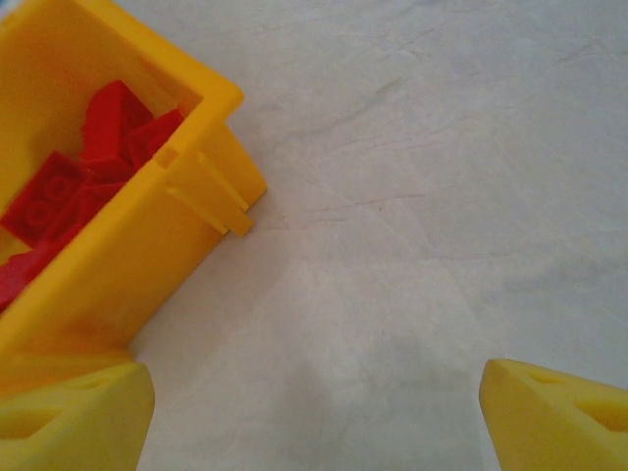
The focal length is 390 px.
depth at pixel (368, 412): 164mm
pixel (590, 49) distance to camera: 197mm
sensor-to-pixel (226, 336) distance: 187mm
